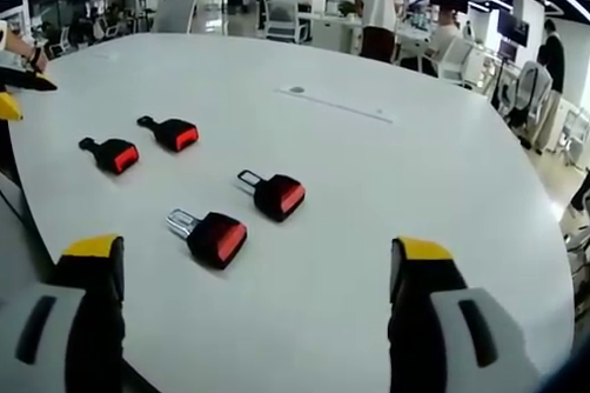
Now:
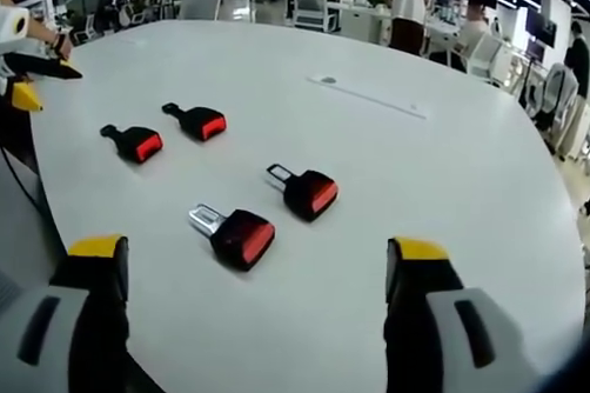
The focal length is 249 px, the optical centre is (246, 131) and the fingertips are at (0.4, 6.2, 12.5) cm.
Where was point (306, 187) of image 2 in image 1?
[274, 190]
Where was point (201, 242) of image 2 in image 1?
[178, 244]
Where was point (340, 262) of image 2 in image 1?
[310, 259]
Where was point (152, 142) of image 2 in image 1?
[129, 154]
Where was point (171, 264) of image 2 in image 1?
[151, 265]
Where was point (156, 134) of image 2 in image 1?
[133, 146]
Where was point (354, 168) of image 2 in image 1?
[322, 170]
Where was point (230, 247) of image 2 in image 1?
[206, 248]
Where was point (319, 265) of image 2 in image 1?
[290, 261]
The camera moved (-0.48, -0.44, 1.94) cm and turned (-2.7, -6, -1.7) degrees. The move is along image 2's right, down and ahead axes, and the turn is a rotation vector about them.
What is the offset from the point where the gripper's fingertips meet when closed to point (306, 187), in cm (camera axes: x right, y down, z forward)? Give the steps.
Match in image 1: (274, 190)
Lens distortion: small
Corrected for the turn = (274, 190) rotated by (2.7, 6, 1.7) degrees = (299, 180)
Shift in x = 299 - 306 = -7 px, too small to triangulate
Depth ~ 25.6 cm
Right of the camera ~ 6.3 cm
Down from the camera ~ 6.0 cm
From the fingertips = (right, down, depth) - fingertips = (6.3, 6.0, 25.6) - (0.4, 6.2, 12.5) = (5.9, -0.2, 13.1) cm
Would closing now pinch that exact spot? no
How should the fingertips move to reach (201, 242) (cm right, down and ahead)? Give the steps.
Match in image 1: (178, 244)
Lens distortion: too large to triangulate
Depth ~ 23.4 cm
Right of the camera ~ -4.7 cm
Down from the camera ~ 11.4 cm
From the fingertips = (right, down, depth) - fingertips = (-4.7, 11.4, 23.4) - (0.4, 6.2, 12.5) = (-5.1, 5.2, 10.9) cm
Would closing now pinch that exact spot? no
